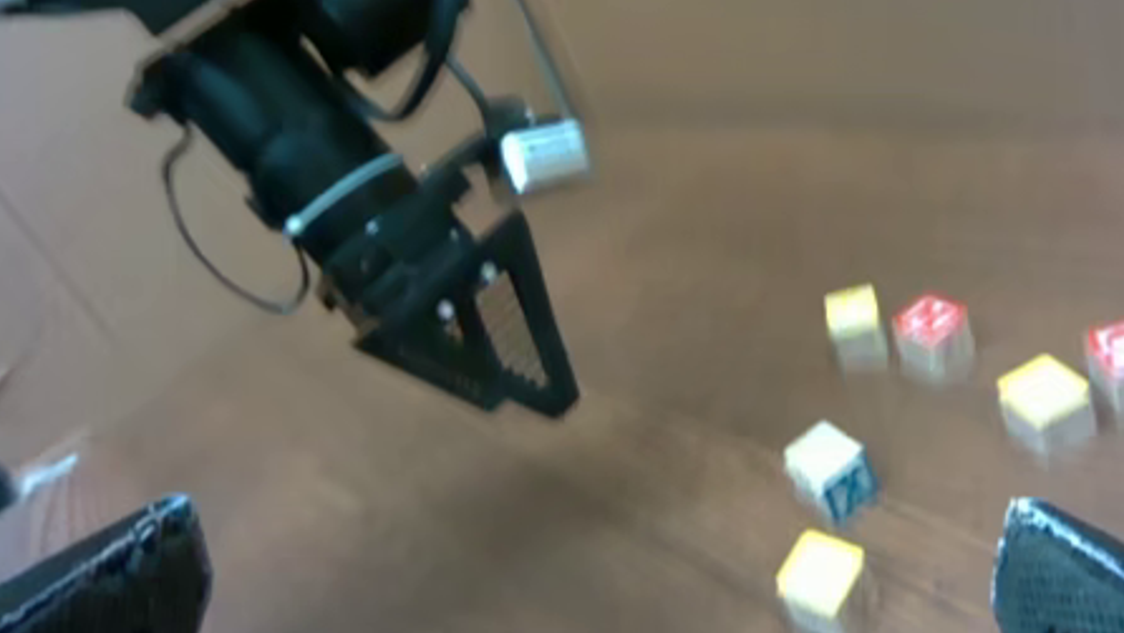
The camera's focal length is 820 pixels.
the whitish block at column 825, row 457 grasp width:
3.8 centimeters
camera range to the yellow block at column 1044, row 387:
39.1 centimeters
the yellow block at column 1044, row 387 breadth:
3.7 centimeters
the whitish block at column 825, row 457 distance to camera:
40.6 centimeters
